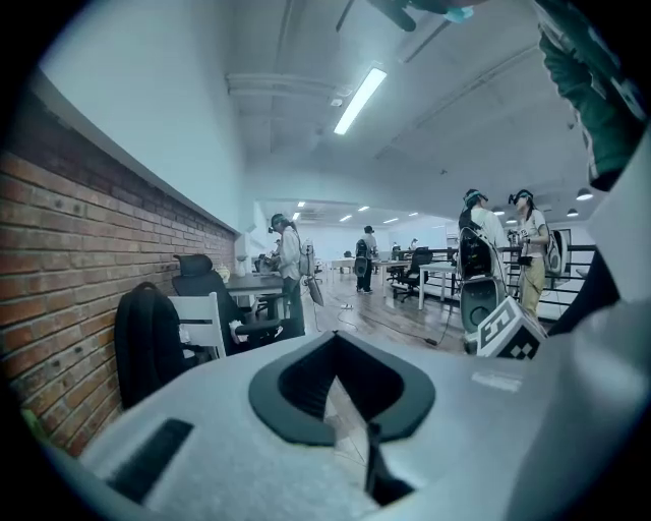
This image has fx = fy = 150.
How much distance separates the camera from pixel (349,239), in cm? ~472.9 centimetres.
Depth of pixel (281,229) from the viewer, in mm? ~1789 millimetres.
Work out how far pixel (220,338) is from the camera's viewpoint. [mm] ~552 millimetres.
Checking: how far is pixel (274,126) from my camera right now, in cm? ~208.7 centimetres.
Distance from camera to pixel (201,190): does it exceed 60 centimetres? Yes.
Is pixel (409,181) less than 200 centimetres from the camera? No.
